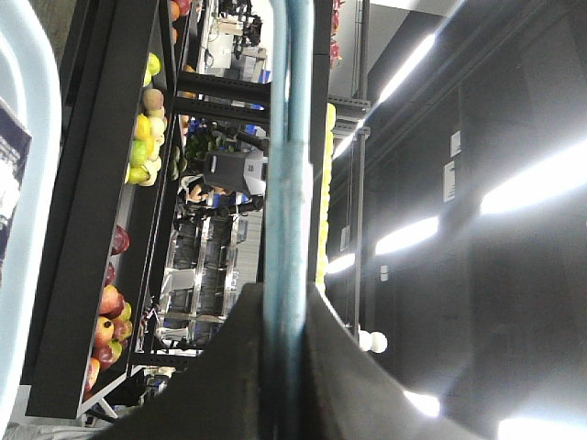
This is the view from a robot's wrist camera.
the surface at <304, 57> → the surface at <277, 243> length (cm): 4
camera-to-surface at <162, 423> distance (cm): 6
the surface at <277, 243> distance to camera (cm): 9
spatial distance the surface at <292, 79> to the surface at <49, 79> (cm): 19
